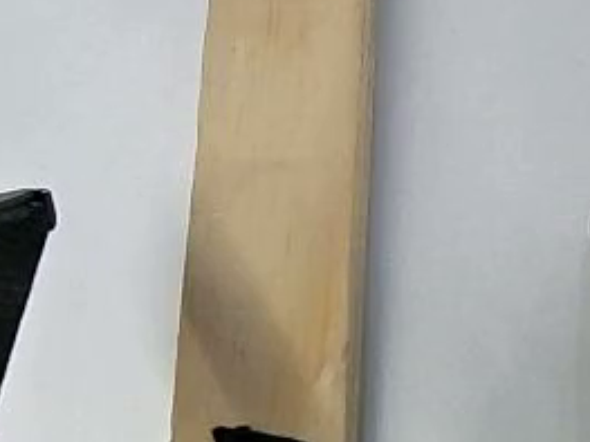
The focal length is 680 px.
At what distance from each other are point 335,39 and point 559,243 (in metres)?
0.048

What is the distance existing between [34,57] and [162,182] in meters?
0.036

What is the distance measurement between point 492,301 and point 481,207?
15 millimetres

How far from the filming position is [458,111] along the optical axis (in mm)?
113

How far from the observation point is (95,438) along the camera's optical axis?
0.117 metres

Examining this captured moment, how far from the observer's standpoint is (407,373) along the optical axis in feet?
0.361

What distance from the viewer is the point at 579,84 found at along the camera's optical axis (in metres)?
0.108

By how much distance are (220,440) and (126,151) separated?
5.3cm

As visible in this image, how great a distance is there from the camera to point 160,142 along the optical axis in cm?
12.2

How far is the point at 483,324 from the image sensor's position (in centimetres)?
10.8

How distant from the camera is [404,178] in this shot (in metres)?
0.114

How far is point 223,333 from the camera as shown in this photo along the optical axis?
0.103m

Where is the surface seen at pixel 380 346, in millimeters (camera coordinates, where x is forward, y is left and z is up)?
(112, -14, -20)

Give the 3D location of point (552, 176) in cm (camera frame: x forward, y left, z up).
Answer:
(10.8, -4.2, 0.7)

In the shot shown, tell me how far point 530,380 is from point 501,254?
19 millimetres

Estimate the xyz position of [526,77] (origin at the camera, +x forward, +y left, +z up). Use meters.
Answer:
(0.110, -0.039, 0.024)

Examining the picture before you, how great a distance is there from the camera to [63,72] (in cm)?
12.7
